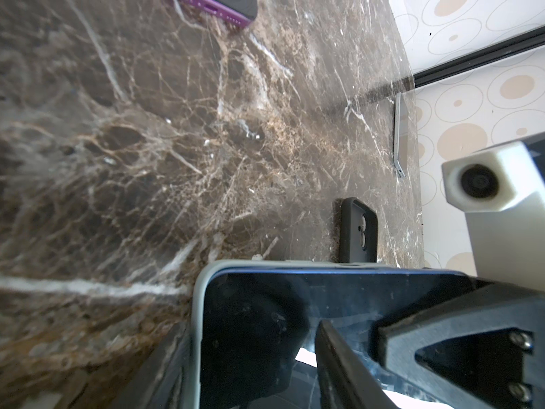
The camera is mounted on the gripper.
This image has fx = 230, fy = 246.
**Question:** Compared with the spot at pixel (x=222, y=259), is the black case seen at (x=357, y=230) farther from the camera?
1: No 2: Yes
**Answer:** 2: Yes

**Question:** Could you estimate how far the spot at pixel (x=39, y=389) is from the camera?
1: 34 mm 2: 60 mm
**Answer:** 2: 60 mm

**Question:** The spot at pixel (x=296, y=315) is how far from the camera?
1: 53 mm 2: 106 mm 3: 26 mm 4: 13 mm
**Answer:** 2: 106 mm

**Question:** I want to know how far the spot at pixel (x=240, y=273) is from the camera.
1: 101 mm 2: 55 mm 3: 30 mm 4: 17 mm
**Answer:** 1: 101 mm

